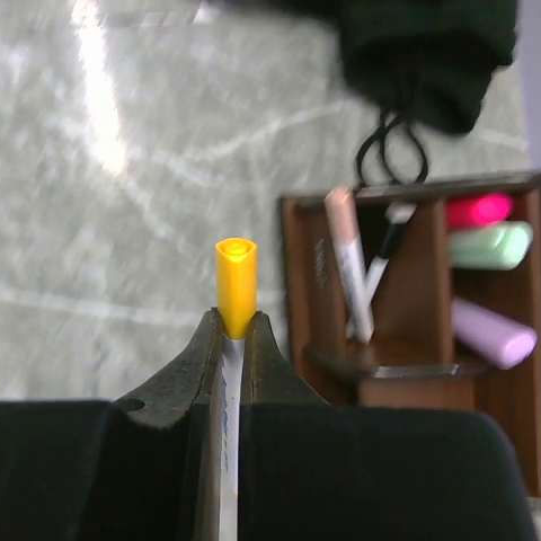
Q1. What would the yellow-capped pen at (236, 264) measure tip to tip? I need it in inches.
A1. Around 1.2in.

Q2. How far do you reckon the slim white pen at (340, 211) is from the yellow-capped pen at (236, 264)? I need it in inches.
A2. Around 5.0in.

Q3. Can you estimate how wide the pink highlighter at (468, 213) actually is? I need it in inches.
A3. Around 0.6in.

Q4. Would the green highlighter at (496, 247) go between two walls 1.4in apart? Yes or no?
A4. Yes.

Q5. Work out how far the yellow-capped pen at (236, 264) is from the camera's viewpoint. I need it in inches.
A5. Around 5.1in.

